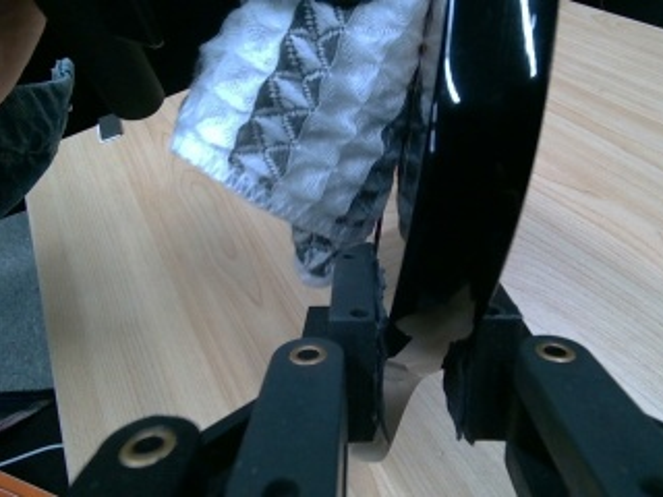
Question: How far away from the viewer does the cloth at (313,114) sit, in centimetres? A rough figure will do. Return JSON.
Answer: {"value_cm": 10}

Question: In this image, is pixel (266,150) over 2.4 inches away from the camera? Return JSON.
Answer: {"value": true}

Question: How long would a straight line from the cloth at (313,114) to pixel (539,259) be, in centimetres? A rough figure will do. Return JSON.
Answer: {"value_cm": 21}

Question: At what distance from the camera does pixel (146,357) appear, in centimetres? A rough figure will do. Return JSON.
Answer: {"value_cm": 27}

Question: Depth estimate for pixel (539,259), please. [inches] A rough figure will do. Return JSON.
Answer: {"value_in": 11}

